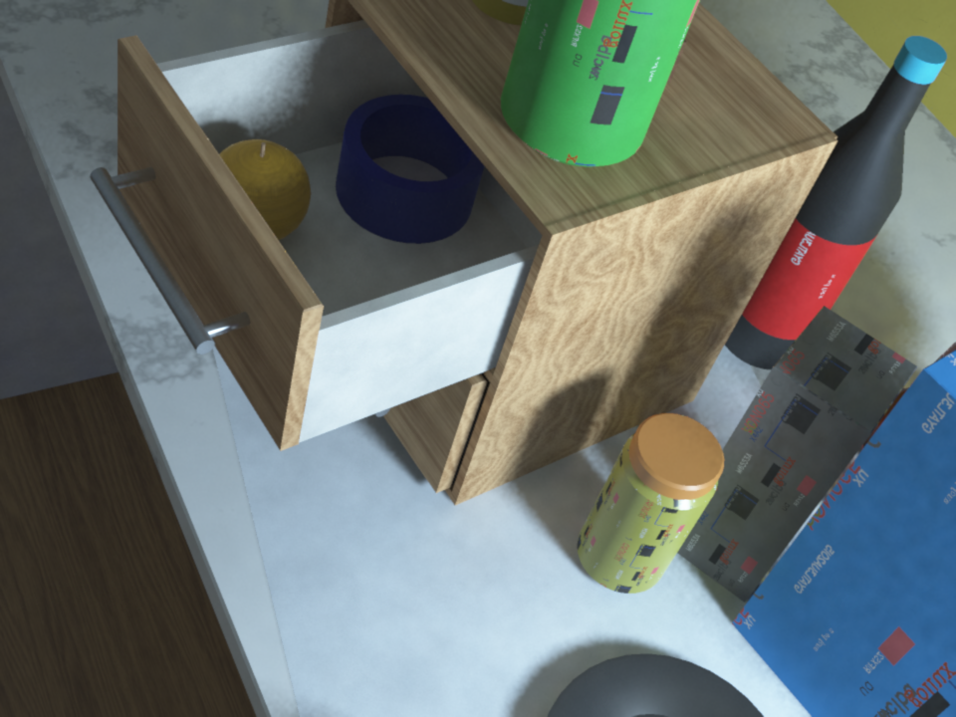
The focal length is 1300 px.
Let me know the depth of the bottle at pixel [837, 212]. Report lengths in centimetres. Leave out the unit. 94.2
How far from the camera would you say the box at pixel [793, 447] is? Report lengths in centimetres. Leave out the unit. 81.2
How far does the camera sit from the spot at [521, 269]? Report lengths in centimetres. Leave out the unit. 75.2
